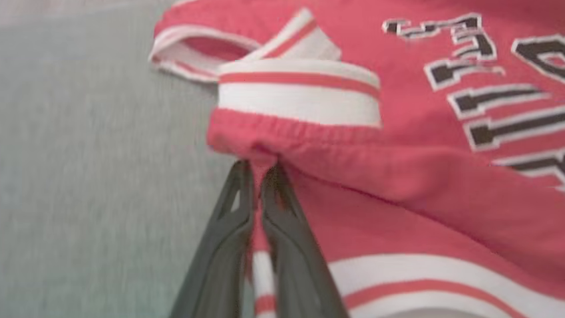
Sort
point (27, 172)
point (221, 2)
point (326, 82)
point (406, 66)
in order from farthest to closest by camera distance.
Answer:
point (221, 2) > point (406, 66) > point (27, 172) > point (326, 82)

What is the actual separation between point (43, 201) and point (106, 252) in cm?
4.1

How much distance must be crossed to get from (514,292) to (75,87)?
0.720 ft

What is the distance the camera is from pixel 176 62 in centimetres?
18.2

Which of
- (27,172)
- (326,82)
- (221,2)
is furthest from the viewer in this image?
(221,2)

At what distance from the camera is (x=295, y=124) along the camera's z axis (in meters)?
0.105

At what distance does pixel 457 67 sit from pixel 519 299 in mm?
108

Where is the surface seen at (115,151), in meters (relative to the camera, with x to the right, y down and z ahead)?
(-0.079, -0.003, 0.148)

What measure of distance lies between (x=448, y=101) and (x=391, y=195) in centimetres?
6.7

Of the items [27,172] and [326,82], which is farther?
[27,172]

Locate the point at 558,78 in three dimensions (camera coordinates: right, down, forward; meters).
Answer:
(0.144, -0.042, 0.174)

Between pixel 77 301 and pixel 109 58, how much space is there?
14.5 centimetres

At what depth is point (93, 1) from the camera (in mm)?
875

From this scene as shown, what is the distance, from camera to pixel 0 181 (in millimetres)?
138

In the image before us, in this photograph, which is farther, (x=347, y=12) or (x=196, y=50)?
(x=347, y=12)

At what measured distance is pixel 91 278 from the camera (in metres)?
0.115

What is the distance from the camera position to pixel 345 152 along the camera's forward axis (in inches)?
4.19

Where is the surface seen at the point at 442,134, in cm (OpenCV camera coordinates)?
(6.8, -1.1, 14.4)

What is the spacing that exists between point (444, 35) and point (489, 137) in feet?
0.270

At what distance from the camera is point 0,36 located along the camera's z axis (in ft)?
0.707

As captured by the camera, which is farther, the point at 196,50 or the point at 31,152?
the point at 196,50

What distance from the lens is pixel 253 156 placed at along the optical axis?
0.339 ft

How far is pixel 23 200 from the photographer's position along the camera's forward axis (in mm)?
132
